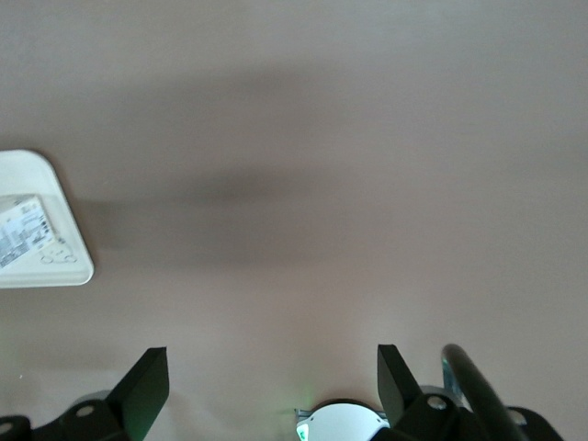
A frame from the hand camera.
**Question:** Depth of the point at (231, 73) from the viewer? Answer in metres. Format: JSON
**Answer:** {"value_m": 0.415}

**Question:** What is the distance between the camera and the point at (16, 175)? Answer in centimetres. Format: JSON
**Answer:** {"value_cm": 49.3}

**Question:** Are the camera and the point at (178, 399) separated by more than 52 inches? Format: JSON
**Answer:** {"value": false}

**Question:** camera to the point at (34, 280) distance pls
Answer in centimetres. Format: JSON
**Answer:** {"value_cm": 58.2}

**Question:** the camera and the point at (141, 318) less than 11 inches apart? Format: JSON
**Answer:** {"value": false}

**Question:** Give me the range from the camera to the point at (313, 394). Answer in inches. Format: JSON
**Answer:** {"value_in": 26.0}

